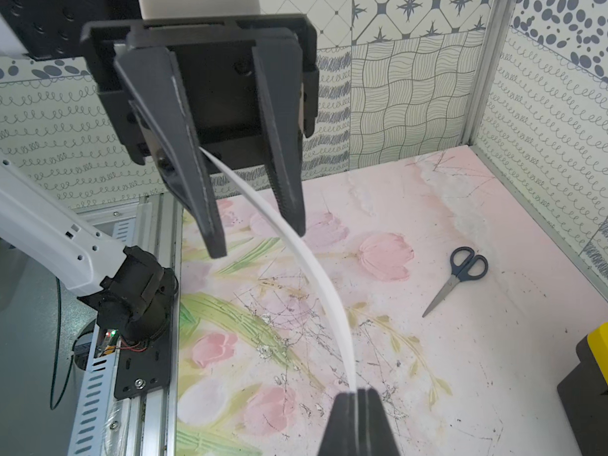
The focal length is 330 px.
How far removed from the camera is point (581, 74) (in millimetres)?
509

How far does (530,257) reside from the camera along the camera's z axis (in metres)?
0.585

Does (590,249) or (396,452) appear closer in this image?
(396,452)

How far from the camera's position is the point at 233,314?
0.585 meters

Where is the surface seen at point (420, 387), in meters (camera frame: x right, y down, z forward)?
(0.173, 0.216, 0.472)

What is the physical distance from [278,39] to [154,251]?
0.620 meters

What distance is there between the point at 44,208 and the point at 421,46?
689 millimetres

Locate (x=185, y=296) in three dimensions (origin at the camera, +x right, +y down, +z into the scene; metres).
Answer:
(-0.199, 0.110, 0.620)

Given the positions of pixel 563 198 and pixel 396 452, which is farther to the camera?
pixel 563 198

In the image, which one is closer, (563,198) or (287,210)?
(287,210)

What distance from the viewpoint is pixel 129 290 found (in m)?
0.488

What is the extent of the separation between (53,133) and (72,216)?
0.311 metres

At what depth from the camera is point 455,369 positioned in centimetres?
47.9

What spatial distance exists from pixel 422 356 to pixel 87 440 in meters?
0.467

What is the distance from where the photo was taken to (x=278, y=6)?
23.00 inches

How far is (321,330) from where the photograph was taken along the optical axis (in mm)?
547

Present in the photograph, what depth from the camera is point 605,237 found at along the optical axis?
1.717 ft

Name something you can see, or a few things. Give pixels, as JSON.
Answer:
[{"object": "paper", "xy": [320, 278]}]
